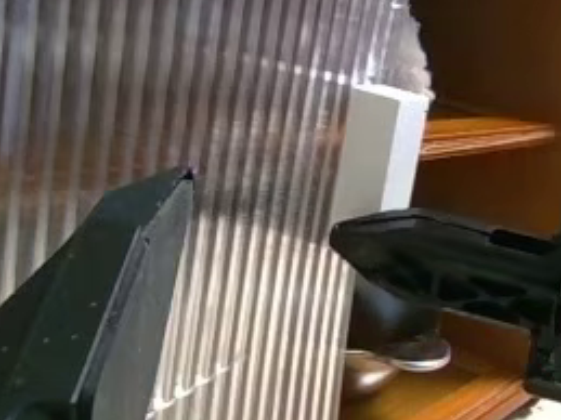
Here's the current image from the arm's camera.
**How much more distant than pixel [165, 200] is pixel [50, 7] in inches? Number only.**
3.8

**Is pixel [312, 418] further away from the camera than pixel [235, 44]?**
Yes

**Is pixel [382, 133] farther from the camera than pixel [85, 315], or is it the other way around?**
pixel [382, 133]

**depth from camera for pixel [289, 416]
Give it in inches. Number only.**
12.3

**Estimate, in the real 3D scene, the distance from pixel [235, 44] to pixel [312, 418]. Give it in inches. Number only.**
6.0

